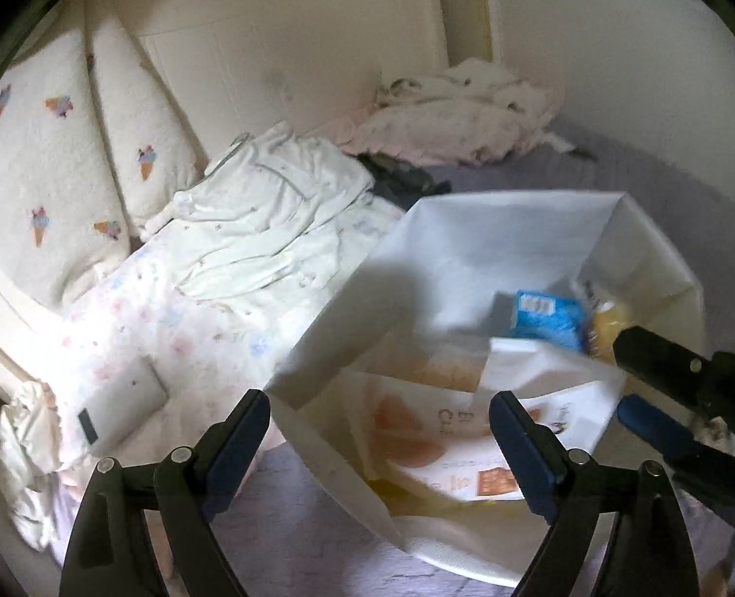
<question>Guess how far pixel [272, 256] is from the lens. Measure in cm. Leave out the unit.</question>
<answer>33.4</answer>
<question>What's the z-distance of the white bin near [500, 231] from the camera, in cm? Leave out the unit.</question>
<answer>22.3</answer>
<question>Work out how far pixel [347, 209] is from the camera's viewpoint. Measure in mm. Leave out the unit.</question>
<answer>378</answer>
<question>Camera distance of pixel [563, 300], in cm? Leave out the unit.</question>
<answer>21.1</answer>
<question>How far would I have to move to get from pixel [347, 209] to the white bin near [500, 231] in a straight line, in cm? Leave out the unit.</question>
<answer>21.4</answer>
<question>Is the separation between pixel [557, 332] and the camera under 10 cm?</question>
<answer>No</answer>
